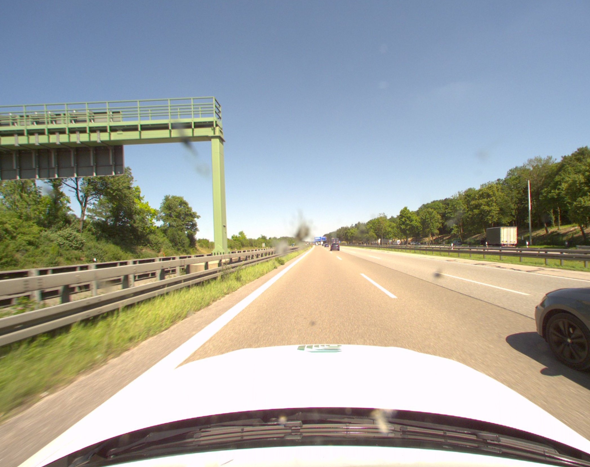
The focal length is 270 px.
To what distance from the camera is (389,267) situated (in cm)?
1549

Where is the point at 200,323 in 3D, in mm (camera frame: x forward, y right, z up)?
(5260, -1749, -1684)

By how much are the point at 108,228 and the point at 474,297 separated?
4683 centimetres

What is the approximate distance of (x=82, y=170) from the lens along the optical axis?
15342mm

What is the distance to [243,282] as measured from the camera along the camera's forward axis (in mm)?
10411

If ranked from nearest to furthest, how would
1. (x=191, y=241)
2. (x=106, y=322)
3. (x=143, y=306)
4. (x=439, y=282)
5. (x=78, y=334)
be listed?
(x=78, y=334)
(x=106, y=322)
(x=143, y=306)
(x=439, y=282)
(x=191, y=241)

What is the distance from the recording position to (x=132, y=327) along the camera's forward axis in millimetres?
4684

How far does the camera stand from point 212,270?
9.38 metres

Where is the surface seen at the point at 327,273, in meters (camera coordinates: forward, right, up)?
(13.31, 1.68, -1.94)

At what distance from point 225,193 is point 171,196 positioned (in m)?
50.0

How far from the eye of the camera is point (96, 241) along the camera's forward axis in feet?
124

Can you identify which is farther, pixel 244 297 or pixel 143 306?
pixel 244 297

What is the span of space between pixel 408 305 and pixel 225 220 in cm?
1019

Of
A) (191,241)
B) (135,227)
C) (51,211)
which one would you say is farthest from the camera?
(191,241)

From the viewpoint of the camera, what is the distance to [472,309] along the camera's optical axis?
18.2 ft

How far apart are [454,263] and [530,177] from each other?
194ft

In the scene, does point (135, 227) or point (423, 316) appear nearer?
point (423, 316)

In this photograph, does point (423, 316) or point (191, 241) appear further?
point (191, 241)

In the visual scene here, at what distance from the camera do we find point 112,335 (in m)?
4.33

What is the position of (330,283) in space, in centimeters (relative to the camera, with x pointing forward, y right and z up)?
(996, 137, -181)

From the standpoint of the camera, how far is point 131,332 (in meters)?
4.44

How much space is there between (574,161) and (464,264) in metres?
50.9

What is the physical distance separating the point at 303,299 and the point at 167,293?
10.6 ft
